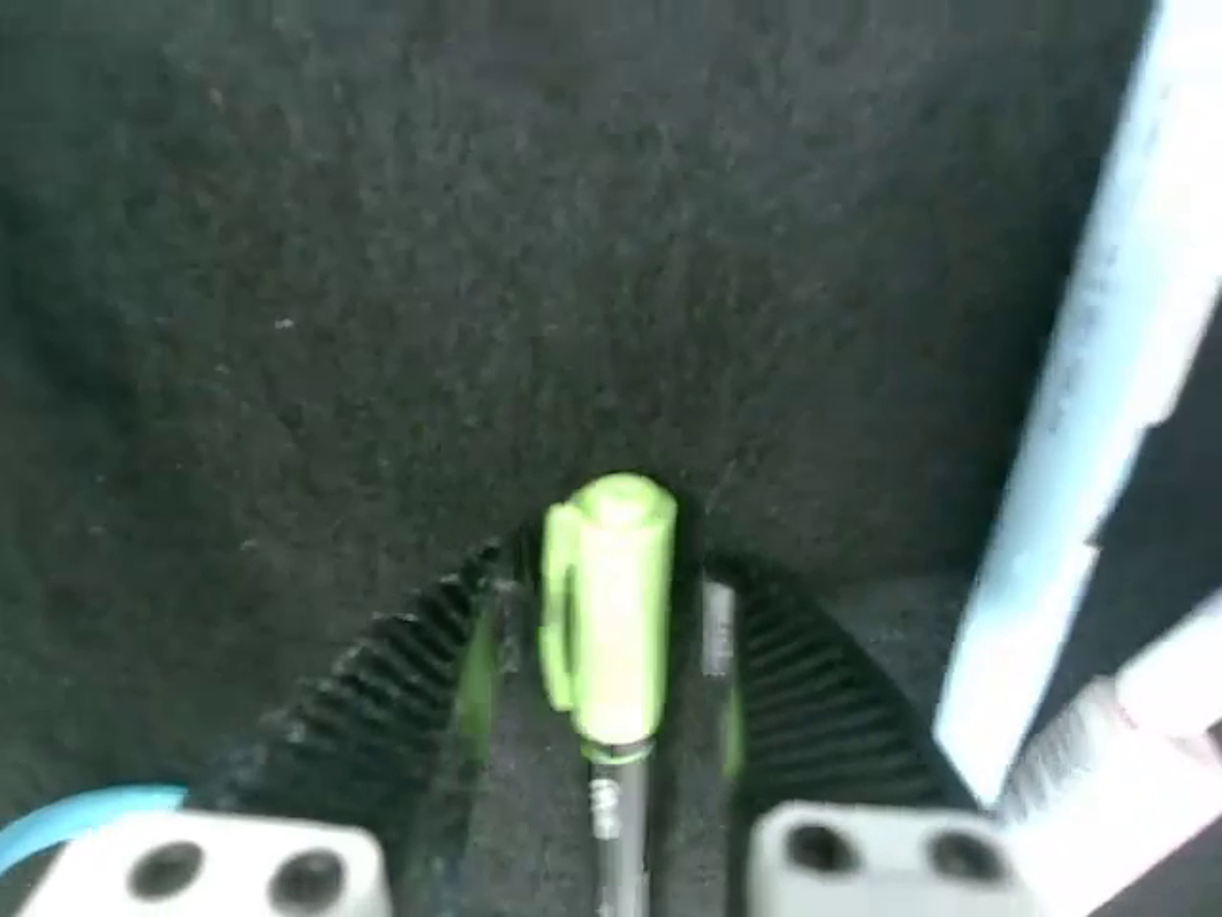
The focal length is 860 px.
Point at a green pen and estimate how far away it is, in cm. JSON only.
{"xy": [608, 539], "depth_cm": 11.5}
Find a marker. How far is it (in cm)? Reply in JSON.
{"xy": [1142, 285], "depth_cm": 9.4}
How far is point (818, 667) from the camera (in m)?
0.10
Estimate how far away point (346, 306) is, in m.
0.11
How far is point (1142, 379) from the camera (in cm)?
9.9
